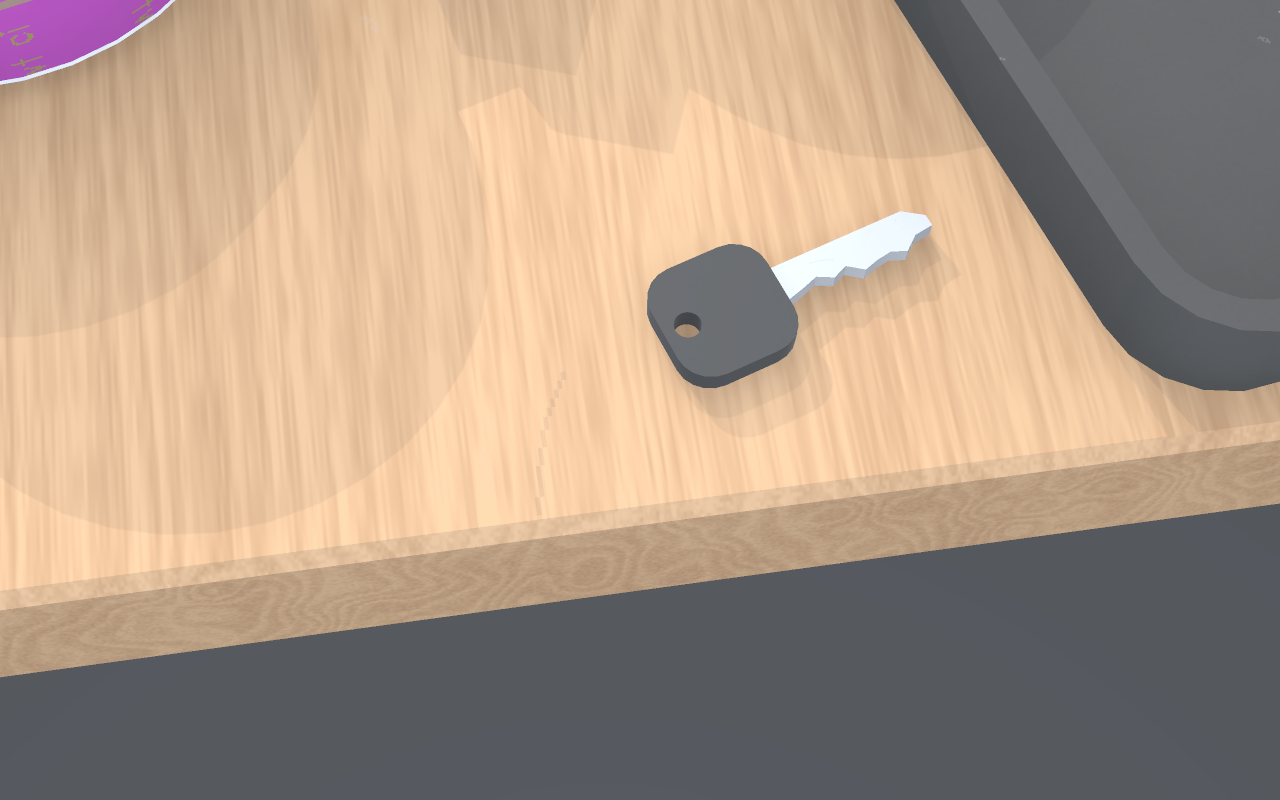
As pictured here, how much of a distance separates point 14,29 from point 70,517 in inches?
2.82

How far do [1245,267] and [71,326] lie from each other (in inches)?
6.60

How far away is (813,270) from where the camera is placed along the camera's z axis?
282mm

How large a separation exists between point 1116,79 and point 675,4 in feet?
0.223

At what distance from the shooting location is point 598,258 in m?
0.286

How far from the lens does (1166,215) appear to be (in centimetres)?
28.7

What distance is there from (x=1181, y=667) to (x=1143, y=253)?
34.08 inches

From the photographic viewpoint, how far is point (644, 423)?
0.274 meters

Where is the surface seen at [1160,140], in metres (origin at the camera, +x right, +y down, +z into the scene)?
(0.077, -0.038, 0.293)

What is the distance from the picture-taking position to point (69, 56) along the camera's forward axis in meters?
0.292

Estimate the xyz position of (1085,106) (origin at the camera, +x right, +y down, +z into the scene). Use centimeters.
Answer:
(6.7, -4.4, 29.5)

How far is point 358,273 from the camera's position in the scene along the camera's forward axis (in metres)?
0.284

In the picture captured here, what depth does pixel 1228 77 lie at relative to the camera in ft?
0.977

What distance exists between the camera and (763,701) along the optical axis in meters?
1.072

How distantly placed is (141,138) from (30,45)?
2.0 cm

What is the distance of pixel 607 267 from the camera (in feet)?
0.935

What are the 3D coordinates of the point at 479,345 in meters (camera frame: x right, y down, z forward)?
(-0.023, -0.008, 0.279)

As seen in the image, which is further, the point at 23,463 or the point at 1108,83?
the point at 1108,83

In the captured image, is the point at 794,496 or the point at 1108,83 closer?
the point at 794,496

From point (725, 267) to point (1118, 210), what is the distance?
5.5 centimetres
